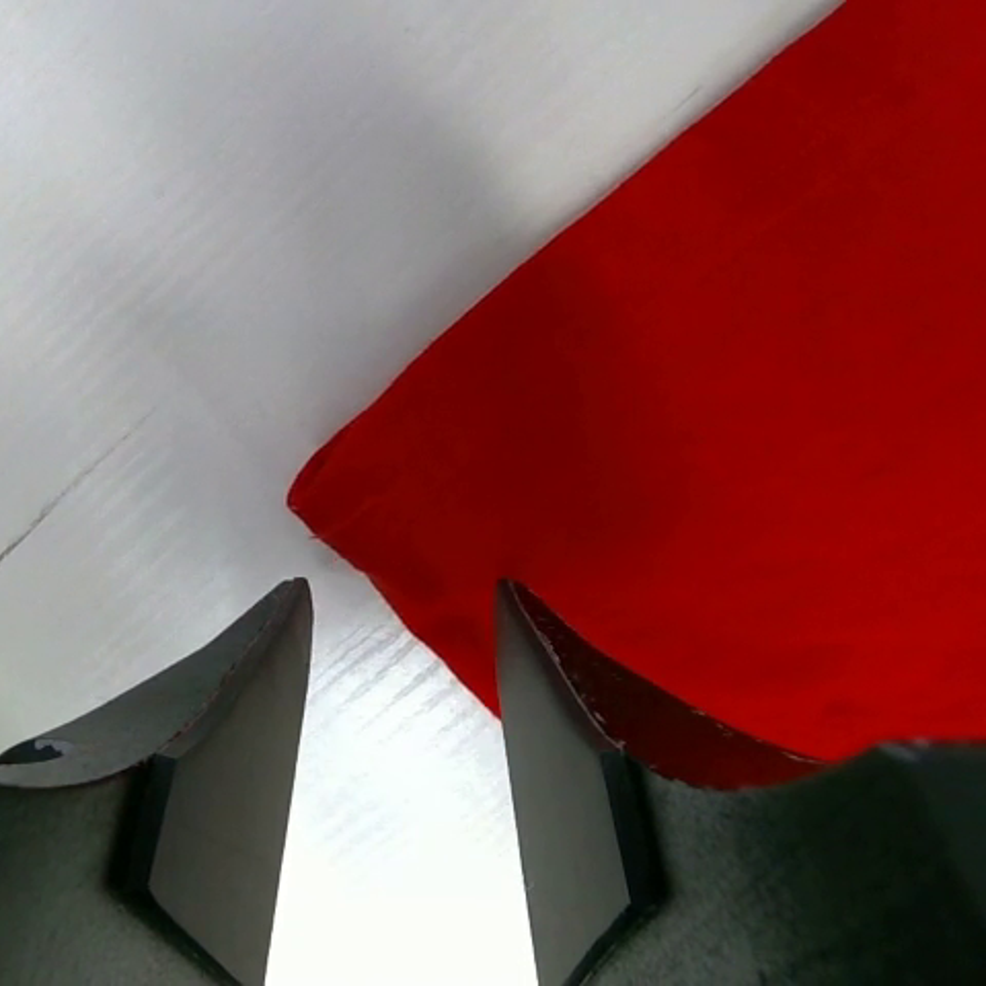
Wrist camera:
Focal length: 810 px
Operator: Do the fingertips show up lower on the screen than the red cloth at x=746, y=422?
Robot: yes
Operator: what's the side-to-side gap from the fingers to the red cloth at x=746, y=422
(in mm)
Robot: right 63mm
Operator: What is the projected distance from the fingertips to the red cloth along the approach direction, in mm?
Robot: 23mm
